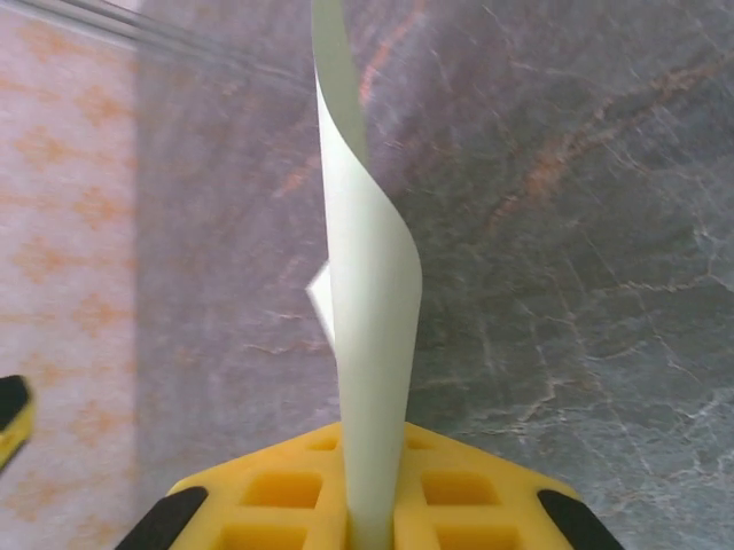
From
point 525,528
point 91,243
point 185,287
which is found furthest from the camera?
point 91,243

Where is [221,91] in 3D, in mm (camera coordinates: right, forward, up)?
(-122, 365, 148)

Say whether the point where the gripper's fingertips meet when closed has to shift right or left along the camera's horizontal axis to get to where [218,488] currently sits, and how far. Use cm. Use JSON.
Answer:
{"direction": "left", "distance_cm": 2.2}

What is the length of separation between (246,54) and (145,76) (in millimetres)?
285

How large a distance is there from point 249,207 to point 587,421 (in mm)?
257

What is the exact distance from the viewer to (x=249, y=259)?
32.2cm

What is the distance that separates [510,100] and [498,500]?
0.144 metres

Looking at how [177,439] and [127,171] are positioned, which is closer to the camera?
[177,439]

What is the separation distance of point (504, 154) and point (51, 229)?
60.4 cm

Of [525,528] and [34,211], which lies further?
[34,211]

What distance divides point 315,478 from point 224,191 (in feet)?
1.060

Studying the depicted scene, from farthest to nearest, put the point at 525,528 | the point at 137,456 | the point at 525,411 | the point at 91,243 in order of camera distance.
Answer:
the point at 91,243 → the point at 137,456 → the point at 525,411 → the point at 525,528

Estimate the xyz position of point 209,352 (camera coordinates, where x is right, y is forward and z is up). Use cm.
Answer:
(-13.6, 37.4, -6.8)

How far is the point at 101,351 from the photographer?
1.926ft

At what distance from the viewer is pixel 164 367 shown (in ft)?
1.518

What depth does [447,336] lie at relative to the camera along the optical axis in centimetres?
18.6

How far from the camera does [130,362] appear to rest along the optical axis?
0.608 m

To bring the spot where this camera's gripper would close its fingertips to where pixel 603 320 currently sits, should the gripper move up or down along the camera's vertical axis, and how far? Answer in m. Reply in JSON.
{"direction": "up", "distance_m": 0.020}

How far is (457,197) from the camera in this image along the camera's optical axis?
18.4 centimetres

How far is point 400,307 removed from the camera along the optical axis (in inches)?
2.48

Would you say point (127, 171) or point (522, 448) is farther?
point (127, 171)

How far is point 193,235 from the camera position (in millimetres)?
406

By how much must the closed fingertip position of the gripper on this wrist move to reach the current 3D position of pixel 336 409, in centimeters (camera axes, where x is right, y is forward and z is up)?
(-1.9, 14.9, -4.0)

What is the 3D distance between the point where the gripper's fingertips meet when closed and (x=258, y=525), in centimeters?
3.8

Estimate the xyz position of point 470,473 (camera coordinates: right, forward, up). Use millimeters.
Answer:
(16, 70, -32)

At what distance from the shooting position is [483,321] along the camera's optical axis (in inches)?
6.81

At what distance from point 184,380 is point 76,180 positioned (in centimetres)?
35.2
